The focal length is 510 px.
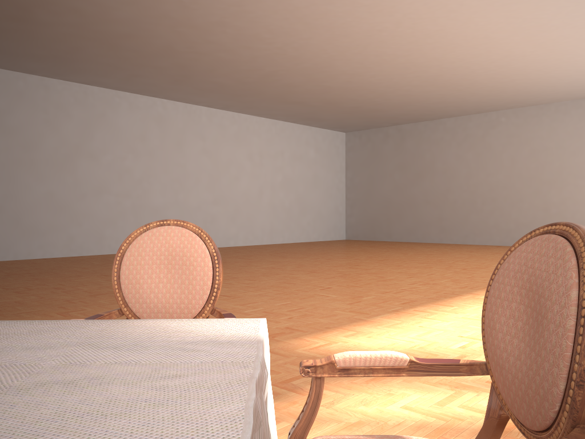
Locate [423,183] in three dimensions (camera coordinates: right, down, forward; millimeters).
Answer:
(4339, -1405, 16766)

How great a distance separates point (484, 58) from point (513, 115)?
5.49 m

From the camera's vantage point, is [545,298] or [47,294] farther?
[47,294]

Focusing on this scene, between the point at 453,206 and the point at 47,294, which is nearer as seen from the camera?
the point at 47,294

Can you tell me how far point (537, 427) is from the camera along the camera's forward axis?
89 centimetres

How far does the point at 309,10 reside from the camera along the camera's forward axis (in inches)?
299

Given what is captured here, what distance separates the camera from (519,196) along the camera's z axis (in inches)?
577

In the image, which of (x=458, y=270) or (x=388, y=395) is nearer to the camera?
(x=388, y=395)

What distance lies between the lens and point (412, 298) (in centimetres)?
572

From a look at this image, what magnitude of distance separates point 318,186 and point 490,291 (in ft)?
55.4

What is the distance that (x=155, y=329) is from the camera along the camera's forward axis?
1.19m

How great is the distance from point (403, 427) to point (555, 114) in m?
14.1

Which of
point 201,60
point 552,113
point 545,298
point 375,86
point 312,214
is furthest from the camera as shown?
point 312,214

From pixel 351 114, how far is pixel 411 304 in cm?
1104

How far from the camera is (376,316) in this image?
4.70 metres

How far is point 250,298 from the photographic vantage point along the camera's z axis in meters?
5.76

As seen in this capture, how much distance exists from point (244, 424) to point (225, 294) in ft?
18.0

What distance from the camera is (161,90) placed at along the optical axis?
40.8 ft

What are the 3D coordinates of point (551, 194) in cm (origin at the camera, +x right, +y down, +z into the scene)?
(718, -86, 1407)

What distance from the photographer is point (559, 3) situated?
290 inches

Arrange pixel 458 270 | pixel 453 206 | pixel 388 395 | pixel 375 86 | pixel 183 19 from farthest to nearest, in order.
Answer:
pixel 453 206 → pixel 375 86 → pixel 458 270 → pixel 183 19 → pixel 388 395

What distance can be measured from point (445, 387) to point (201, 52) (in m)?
8.31

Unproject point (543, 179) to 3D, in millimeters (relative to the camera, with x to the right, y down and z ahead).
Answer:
(7037, -1286, 14198)
